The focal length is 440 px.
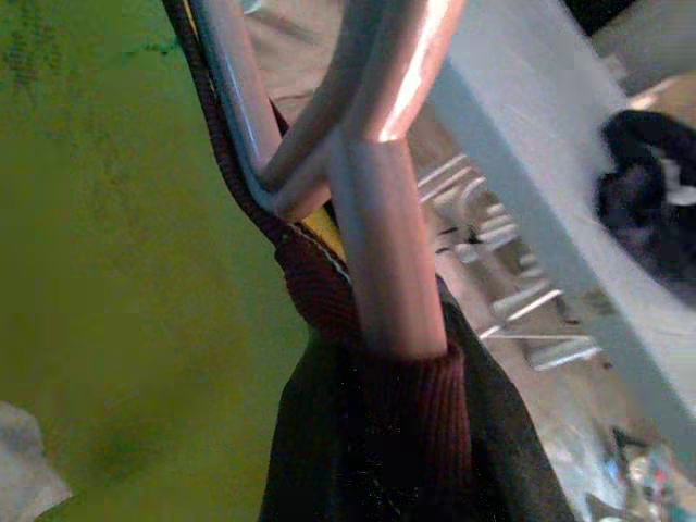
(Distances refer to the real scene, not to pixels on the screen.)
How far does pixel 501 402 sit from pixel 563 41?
948 millimetres

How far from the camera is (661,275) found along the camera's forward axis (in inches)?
21.15

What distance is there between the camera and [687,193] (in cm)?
58.3

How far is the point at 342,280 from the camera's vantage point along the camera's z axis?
0.213 feet

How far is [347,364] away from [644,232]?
0.567 metres

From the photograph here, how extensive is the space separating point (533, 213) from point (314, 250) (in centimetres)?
43.1

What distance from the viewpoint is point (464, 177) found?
36.96 inches

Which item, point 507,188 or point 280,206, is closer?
point 280,206

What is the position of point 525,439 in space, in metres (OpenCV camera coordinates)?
(0.025, 0.026, 0.062)

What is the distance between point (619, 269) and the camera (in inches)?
19.08

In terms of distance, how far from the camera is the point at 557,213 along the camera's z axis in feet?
1.441

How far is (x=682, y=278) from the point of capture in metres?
0.549

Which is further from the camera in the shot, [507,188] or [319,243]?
[507,188]

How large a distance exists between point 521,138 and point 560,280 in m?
0.155

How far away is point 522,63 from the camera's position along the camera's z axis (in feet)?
1.872

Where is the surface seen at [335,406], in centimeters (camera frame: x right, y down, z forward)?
(-0.2, 2.1, 6.0)
